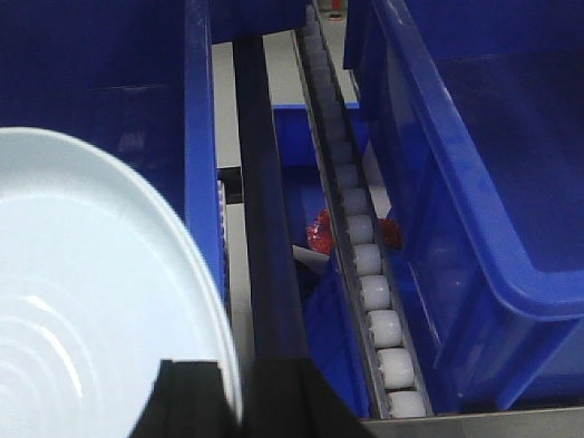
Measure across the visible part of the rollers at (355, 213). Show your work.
Physical span ≈ 4.0 cm
Opposite edges: (332, 220), (374, 209)
Apparent span = √((374 − 332)² + (220 − 209)²) = 43 px
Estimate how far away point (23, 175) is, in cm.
17.9
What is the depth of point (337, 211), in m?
0.522
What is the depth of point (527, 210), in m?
0.493
